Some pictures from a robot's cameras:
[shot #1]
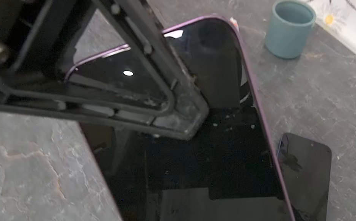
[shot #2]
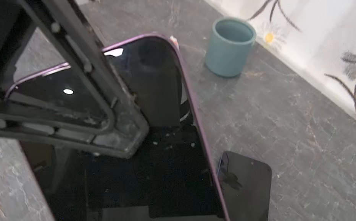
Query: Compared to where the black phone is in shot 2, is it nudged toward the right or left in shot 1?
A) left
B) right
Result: B
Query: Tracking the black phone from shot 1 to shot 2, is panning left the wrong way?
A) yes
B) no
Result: B
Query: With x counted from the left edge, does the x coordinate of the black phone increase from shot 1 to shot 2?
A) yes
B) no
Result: B
